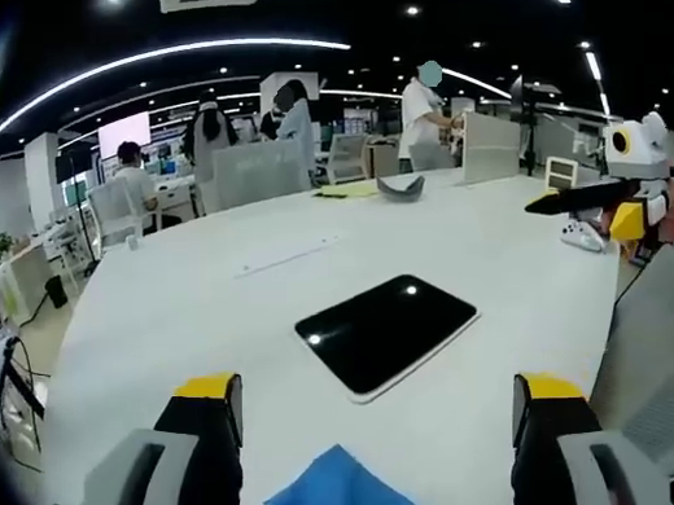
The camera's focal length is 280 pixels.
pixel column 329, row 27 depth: 3313 mm
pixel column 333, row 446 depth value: 197 mm
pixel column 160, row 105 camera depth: 4537 mm
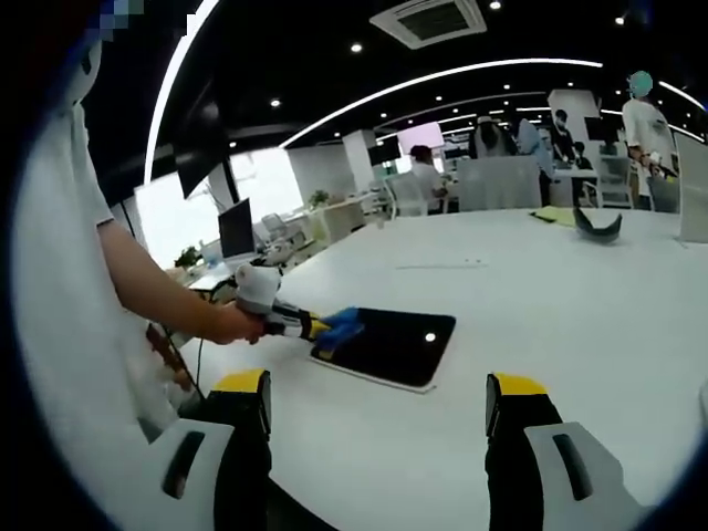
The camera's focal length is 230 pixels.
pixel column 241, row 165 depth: 4152 mm
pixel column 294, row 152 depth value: 5127 mm
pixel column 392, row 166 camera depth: 4056 mm
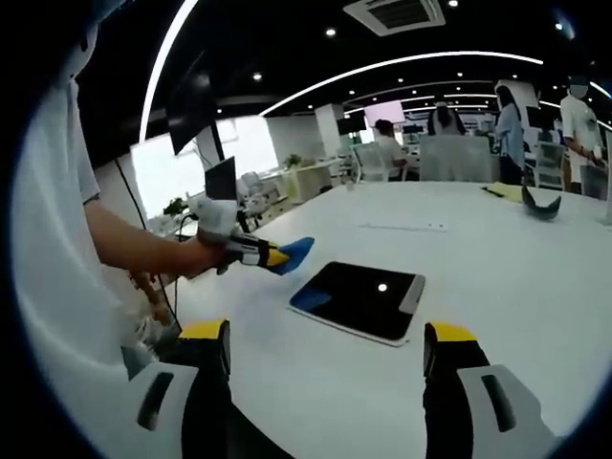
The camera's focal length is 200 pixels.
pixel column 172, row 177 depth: 3348 mm
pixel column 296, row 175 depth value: 3945 mm
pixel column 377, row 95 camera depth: 4950 mm
